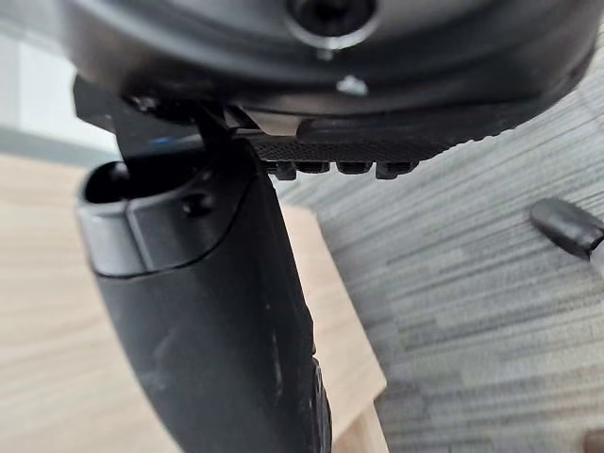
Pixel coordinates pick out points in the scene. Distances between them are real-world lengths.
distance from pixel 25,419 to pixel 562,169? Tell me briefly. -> The distance separating pixel 25,419 and pixel 562,169 is roughly 79.2 centimetres.
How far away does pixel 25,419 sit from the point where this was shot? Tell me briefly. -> The z-distance from the camera to pixel 25,419 is 23.0 centimetres.
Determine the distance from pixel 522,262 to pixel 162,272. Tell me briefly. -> The Euclidean distance from pixel 522,262 to pixel 162,272 measures 64.6 centimetres.
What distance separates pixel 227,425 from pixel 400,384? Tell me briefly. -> Pixel 227,425 and pixel 400,384 are 70.9 centimetres apart.
